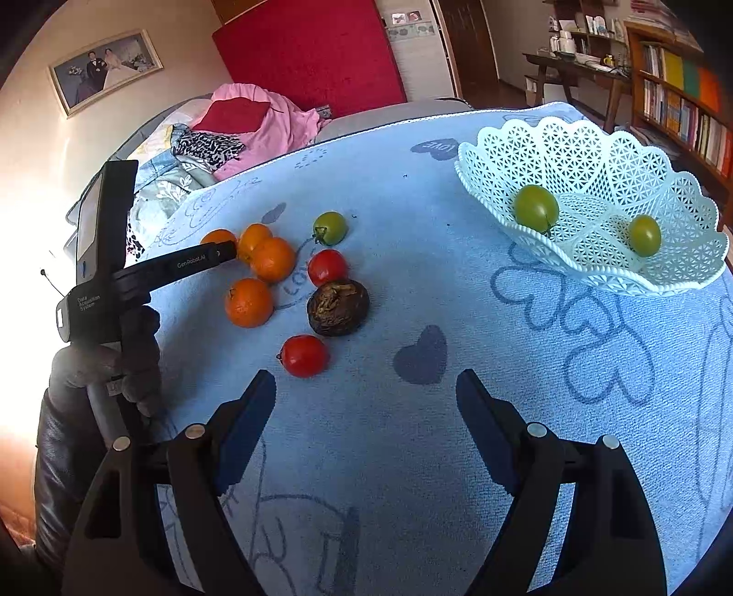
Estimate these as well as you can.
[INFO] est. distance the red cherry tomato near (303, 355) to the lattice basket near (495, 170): 20.2 centimetres
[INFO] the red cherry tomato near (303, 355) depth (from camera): 15.6 centimetres
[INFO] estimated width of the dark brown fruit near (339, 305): 3.9 centimetres
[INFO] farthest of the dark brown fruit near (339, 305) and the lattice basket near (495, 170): the lattice basket
